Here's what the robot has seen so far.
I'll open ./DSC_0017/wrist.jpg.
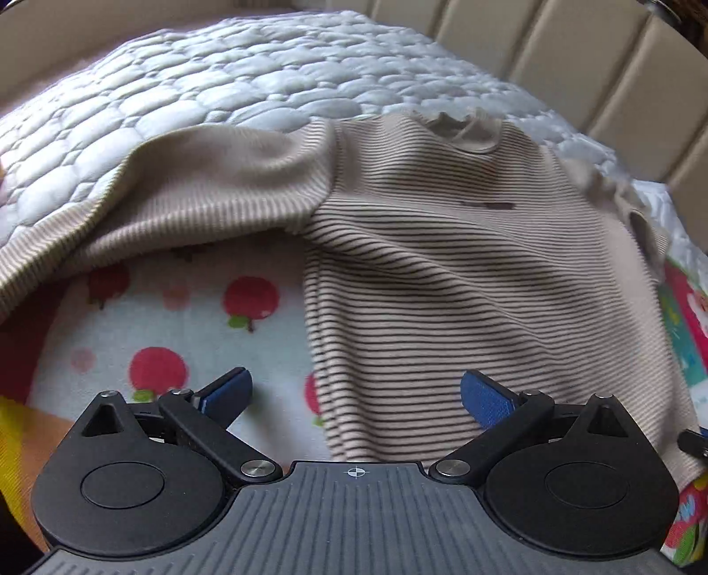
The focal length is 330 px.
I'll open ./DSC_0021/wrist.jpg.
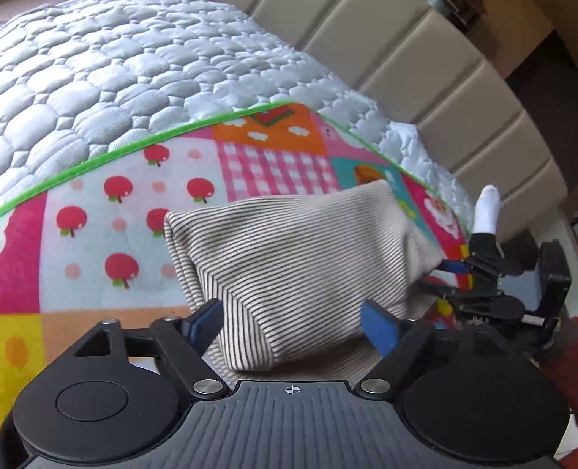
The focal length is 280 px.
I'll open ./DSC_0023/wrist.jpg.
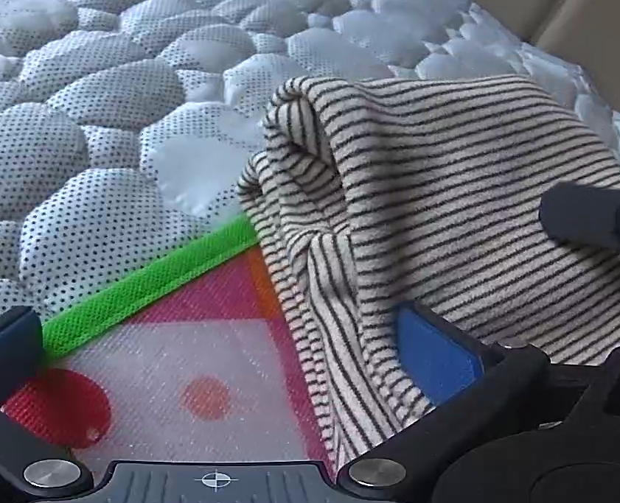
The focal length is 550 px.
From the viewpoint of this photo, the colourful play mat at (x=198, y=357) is 6.4 inches away.
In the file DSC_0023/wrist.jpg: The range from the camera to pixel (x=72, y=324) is 5.9 inches.
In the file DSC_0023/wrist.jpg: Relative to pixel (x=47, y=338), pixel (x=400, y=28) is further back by 10.2 inches.
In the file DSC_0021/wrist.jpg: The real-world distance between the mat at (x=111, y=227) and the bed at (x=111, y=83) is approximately 9.1 inches.
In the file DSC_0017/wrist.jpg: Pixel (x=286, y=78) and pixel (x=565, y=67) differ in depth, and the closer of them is pixel (x=286, y=78).
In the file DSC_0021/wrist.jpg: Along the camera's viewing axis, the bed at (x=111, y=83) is 11.4 inches out.
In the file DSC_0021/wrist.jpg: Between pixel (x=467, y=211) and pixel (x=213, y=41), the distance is 30.6 inches.
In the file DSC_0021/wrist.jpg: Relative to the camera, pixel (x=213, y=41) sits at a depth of 18.2 inches.
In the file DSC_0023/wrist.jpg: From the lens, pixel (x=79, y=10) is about 9.7 inches away.
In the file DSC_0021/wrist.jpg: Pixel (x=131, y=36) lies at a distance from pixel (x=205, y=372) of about 21.5 inches.
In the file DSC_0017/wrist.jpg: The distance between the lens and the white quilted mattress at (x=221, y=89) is 11.5 inches.
